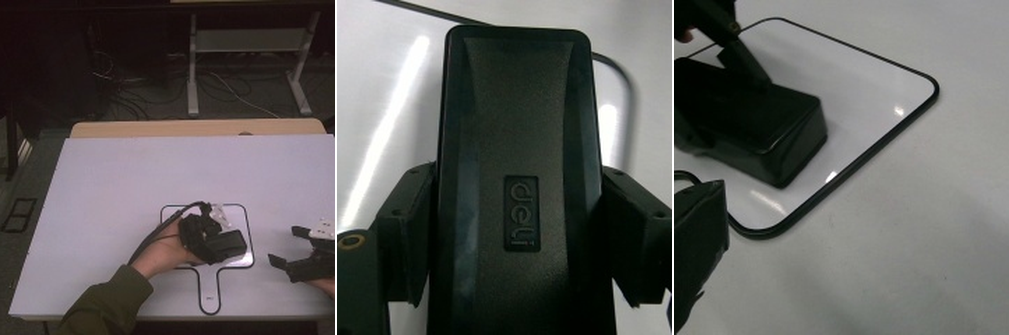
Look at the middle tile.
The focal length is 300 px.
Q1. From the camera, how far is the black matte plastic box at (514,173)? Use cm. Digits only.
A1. 8

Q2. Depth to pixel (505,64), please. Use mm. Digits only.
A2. 90

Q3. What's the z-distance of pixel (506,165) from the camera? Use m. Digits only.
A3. 0.08

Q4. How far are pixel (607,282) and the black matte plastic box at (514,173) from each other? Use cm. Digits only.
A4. 4

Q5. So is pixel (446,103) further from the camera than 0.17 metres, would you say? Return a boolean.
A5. False

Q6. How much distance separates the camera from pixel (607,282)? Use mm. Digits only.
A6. 77

